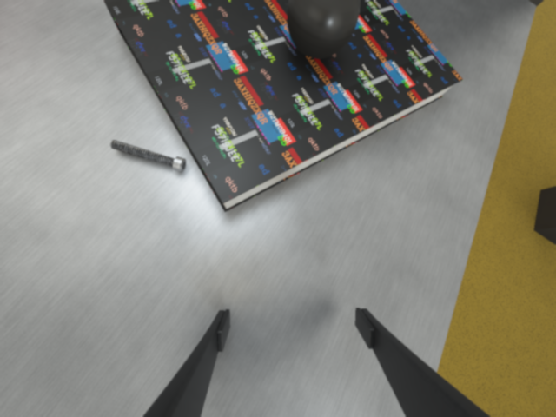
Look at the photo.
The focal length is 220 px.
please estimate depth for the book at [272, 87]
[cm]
14.7 centimeters
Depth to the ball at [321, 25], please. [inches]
5.0 inches
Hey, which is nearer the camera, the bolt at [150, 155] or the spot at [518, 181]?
the bolt at [150, 155]
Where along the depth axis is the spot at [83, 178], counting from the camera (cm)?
12.9 centimeters
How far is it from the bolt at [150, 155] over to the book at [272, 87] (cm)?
9.1 centimeters
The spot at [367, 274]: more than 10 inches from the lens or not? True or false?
false
